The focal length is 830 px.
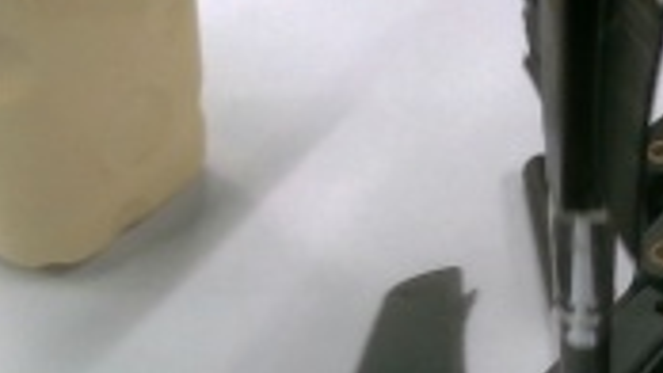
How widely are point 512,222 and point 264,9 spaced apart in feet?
0.54

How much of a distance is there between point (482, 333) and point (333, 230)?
6.7cm

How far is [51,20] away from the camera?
0.743 feet

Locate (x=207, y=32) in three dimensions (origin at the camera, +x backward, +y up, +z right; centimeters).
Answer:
(-39.0, 6.6, -5.1)

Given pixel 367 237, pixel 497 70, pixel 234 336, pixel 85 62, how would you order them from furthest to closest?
pixel 497 70 > pixel 367 237 > pixel 234 336 > pixel 85 62

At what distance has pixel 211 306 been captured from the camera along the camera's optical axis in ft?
0.92

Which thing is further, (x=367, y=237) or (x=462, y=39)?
(x=462, y=39)

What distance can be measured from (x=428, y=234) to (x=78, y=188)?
4.69 inches

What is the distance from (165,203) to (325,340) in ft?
0.27

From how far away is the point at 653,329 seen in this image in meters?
0.12

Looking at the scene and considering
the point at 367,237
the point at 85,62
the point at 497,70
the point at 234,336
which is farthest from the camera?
the point at 497,70

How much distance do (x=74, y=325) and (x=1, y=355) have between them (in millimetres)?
21

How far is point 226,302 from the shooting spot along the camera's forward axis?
0.28 m

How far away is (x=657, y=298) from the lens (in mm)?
129

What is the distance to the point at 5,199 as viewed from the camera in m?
0.26

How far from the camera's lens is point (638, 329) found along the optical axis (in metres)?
0.12

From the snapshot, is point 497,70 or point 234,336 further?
point 497,70

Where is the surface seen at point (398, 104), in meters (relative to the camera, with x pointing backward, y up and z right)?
(-0.363, 0.035, 0.030)

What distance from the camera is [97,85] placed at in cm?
24.8

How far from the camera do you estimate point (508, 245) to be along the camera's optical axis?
30.6 centimetres

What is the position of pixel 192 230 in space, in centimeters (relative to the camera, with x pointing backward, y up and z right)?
(-30.3, -1.6, -4.7)

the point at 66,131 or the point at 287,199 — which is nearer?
the point at 66,131

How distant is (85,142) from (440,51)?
191 millimetres
